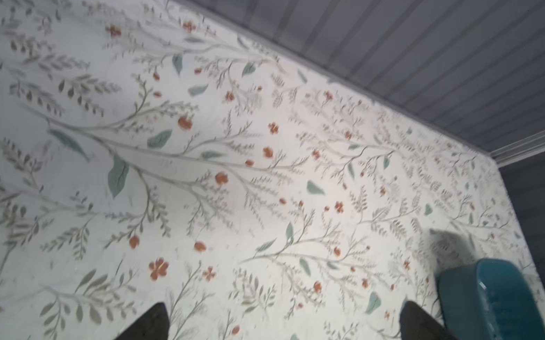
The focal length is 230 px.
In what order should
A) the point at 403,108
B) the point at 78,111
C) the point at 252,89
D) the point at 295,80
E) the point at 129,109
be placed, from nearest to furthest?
the point at 78,111 → the point at 129,109 → the point at 252,89 → the point at 295,80 → the point at 403,108

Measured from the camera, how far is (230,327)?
0.723 ft

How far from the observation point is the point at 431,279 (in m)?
0.360

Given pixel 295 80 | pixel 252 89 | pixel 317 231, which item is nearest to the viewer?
pixel 317 231

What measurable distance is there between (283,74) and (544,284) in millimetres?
823

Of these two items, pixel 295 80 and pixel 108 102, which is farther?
pixel 295 80

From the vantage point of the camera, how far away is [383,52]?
44.6 cm

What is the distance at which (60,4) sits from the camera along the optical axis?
10.73 inches

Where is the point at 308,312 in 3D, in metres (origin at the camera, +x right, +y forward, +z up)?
(0.041, 0.257, -0.151)

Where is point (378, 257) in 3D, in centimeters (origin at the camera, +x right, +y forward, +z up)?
(15.5, 33.1, -12.0)

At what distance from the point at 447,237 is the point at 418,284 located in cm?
13.6

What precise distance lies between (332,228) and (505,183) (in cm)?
73.1

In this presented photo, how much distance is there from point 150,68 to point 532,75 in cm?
70.4

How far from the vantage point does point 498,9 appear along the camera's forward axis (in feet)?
1.210

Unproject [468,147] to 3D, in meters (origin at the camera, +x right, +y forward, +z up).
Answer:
(0.525, 0.606, 0.055)

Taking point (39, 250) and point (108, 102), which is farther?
point (108, 102)

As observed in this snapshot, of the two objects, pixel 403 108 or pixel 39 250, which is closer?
pixel 39 250

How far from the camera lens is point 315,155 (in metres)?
0.353

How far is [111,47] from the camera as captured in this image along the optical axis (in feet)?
0.916

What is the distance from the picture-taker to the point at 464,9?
37.3 cm

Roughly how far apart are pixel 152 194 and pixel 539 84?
75.5cm

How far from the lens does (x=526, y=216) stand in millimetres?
622

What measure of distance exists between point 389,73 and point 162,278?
1.699 ft
